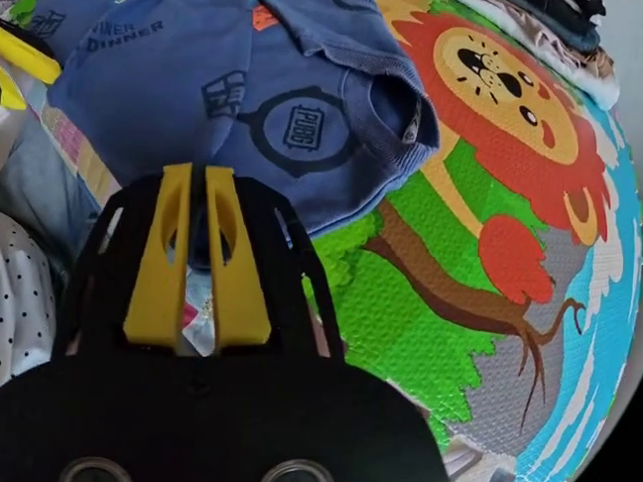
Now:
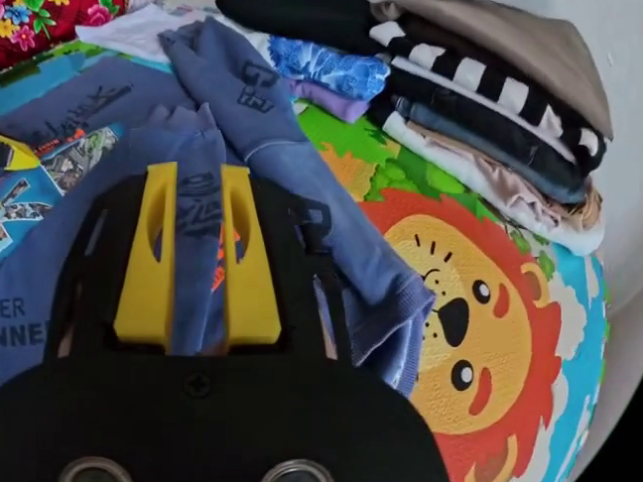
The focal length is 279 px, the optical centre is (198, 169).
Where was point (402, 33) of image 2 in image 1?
out of view
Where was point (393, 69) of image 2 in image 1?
out of view
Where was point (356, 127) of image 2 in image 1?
out of view
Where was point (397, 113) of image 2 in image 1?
out of view
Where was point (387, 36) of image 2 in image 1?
out of view
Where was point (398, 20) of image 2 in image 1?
out of view
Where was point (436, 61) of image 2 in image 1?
out of view
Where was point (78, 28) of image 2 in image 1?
out of view
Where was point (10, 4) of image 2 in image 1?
out of view
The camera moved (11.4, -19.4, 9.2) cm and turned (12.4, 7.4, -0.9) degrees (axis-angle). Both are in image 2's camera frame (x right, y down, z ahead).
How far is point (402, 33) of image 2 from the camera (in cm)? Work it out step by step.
Same point in image 1: out of view, so can't triangulate
Depth by eye ≈ 30.6 cm
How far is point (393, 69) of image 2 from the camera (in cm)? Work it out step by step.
Same point in image 1: out of view, so can't triangulate
Depth by eye ≈ 33.2 cm
